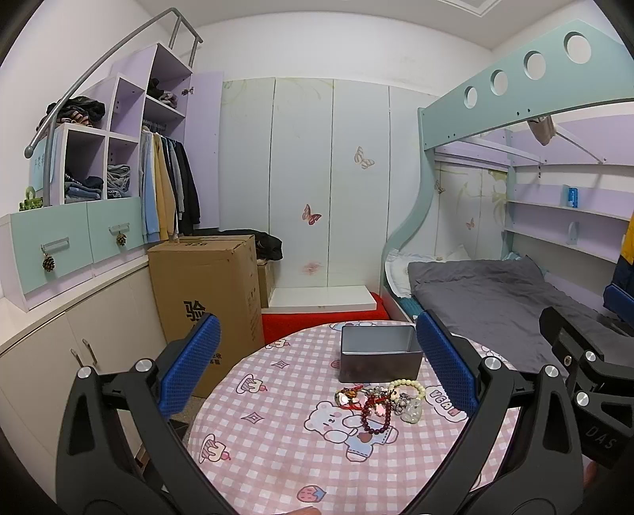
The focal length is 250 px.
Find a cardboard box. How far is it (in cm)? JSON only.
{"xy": [265, 269], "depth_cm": 132.2}
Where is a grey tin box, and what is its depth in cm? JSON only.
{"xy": [368, 362], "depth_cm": 36.1}
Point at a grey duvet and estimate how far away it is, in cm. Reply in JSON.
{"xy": [491, 303], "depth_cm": 99.4}
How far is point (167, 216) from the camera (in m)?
1.064
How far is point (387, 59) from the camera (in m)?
1.374
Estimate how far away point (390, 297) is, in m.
1.470
